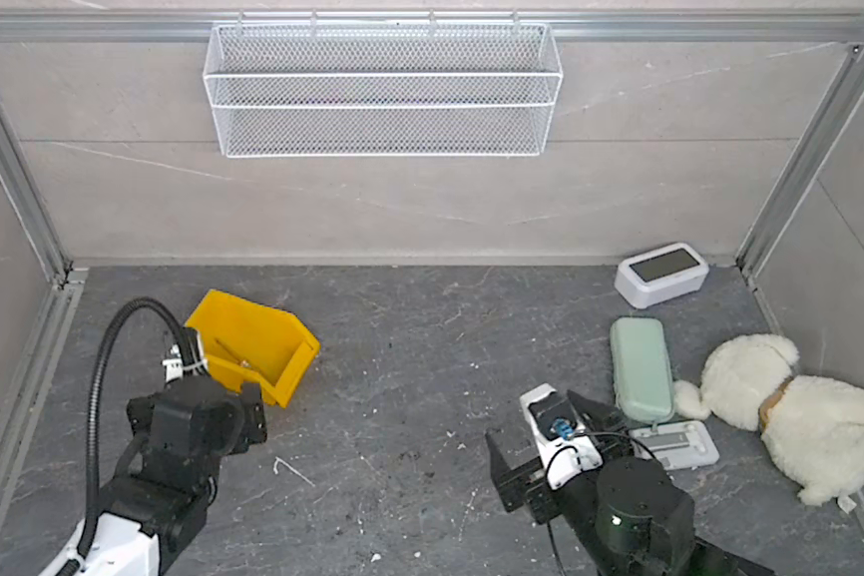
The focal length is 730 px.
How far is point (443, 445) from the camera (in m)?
1.009
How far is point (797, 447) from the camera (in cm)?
93.6
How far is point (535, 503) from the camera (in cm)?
68.6
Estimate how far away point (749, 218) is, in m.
1.213
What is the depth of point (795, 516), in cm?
94.3
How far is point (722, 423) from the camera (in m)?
1.022
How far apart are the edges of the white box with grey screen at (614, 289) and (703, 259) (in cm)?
15.6
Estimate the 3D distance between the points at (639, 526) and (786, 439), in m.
0.516
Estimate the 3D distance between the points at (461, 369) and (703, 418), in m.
0.346
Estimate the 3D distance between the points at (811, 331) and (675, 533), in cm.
73.8
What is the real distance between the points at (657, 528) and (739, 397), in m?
0.521
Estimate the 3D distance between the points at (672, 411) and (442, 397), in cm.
32.3
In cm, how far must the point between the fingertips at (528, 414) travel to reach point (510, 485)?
9.9
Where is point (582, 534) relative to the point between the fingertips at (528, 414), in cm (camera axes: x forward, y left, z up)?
-11.4, -2.4, -9.4
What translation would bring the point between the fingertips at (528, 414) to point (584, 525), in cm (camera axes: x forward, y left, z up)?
-12.4, -2.3, -8.3
